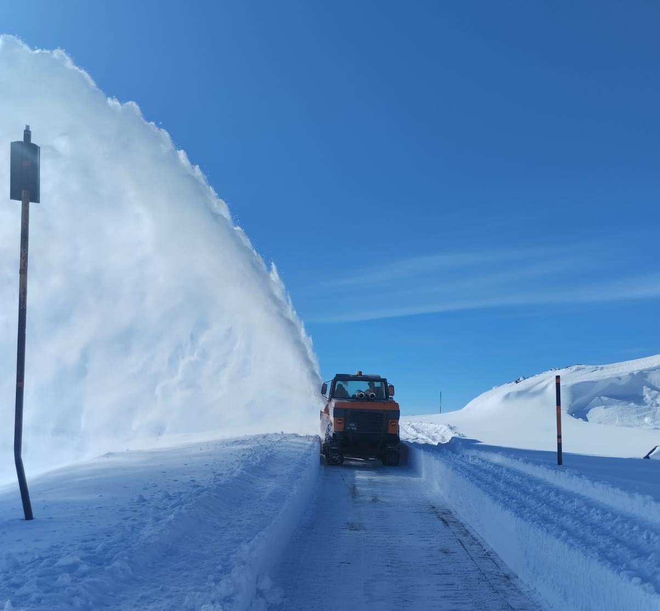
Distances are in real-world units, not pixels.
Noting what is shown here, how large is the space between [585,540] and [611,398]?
4180cm

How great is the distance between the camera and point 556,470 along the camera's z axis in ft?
32.6

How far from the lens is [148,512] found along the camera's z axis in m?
6.96

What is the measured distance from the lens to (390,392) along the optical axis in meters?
16.3

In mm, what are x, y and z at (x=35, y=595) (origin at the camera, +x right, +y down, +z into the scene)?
(-2069, 2040, 4234)

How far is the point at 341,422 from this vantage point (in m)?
15.3

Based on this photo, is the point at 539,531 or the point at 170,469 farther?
the point at 170,469

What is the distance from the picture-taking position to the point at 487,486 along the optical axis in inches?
352

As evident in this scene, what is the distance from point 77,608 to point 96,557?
1078 millimetres

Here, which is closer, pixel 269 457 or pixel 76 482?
pixel 76 482

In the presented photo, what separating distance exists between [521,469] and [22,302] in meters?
8.96

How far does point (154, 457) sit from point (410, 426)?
24809 mm

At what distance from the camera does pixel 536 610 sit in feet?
16.6

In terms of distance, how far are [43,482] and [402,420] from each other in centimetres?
4132

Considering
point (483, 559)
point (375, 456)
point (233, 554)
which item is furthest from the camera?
point (375, 456)

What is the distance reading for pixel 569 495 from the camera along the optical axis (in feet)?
26.7

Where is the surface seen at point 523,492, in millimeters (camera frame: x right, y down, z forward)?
(2744, 2647, 8539)

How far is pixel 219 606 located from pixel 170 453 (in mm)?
9605

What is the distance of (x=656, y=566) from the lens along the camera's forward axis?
4.61 meters

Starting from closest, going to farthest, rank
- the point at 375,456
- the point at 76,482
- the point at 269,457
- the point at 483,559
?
the point at 483,559 → the point at 76,482 → the point at 269,457 → the point at 375,456

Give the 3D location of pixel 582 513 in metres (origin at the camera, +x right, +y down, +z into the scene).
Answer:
(2.87, 2.36, 6.83)

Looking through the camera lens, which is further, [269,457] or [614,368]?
[614,368]

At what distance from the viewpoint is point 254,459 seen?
39.3 feet
